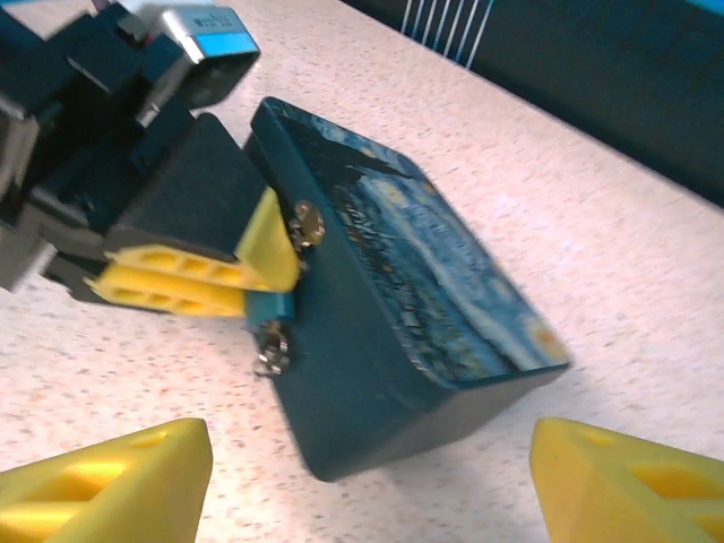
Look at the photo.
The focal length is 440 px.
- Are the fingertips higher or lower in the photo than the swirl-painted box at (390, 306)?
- Lower.
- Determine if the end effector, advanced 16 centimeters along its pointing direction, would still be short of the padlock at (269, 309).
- No.
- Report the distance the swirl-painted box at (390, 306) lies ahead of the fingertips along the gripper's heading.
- 6.9 centimeters.
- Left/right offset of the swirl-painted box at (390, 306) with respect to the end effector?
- Right 0.8 centimeters.
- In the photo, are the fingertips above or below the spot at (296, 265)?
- Below.
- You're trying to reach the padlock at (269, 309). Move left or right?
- Left.
